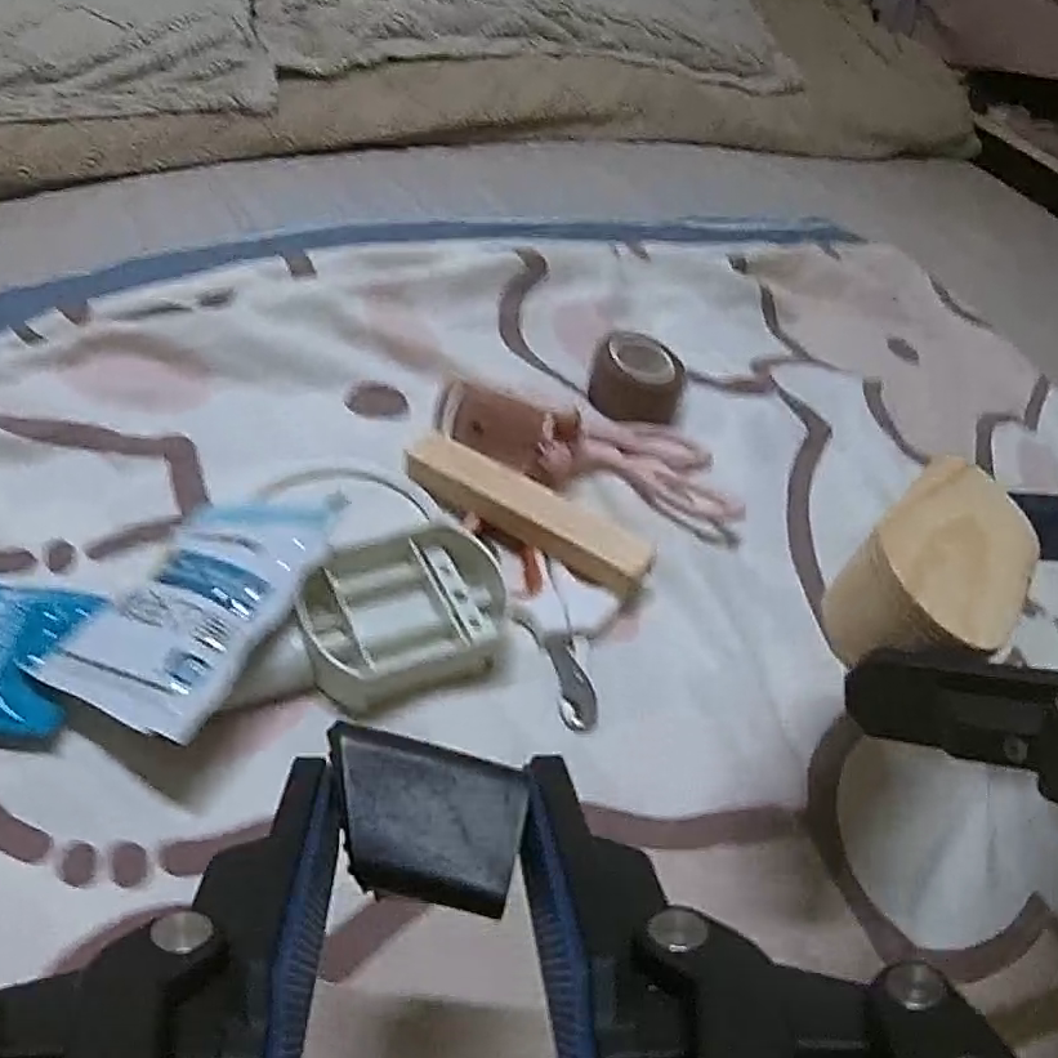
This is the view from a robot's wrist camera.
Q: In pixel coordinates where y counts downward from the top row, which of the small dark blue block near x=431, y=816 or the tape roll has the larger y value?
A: the small dark blue block
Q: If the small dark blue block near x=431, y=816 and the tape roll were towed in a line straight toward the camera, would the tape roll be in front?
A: no
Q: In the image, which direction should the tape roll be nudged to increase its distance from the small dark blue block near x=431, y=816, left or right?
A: right
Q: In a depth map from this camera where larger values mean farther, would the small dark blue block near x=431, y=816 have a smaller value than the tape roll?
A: yes
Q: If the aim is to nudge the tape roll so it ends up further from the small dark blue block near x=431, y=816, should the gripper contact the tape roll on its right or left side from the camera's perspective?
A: left
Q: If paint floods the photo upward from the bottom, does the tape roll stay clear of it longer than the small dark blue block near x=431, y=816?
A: yes
